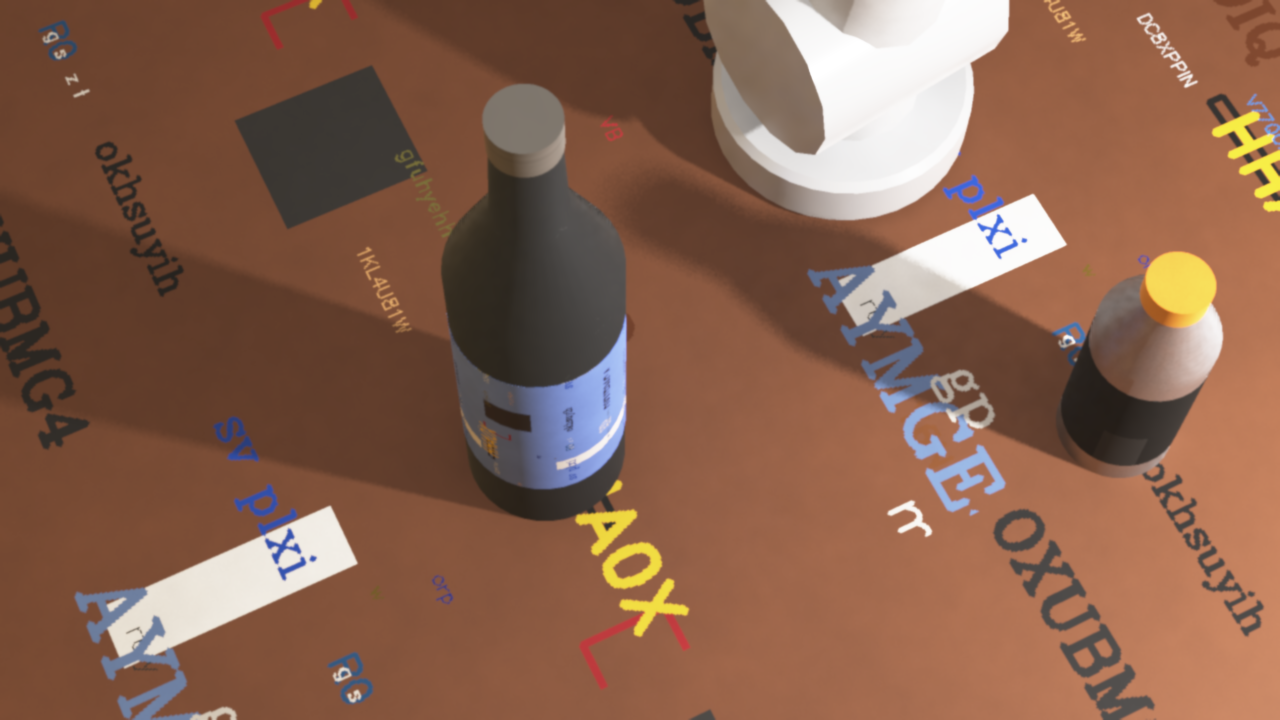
Pixel x=872, y=173 or pixel x=597, y=214: which one is nearer the camera?
A: pixel x=597, y=214 B: pixel x=872, y=173
-> A
Camera-to-bottle at pixel x=1141, y=367 range?
A: 3.66 meters B: 1.93 meters C: 1.02 meters D: 0.54 meters
-> C
How far off is pixel x=888, y=57 from whoever took this picture?
A: 1.76 meters B: 1.08 meters C: 2.87 meters
-> B
Distance, the bottle at pixel x=1141, y=367 to pixel x=676, y=641?
A: 0.49 meters B: 0.25 meters
-> B
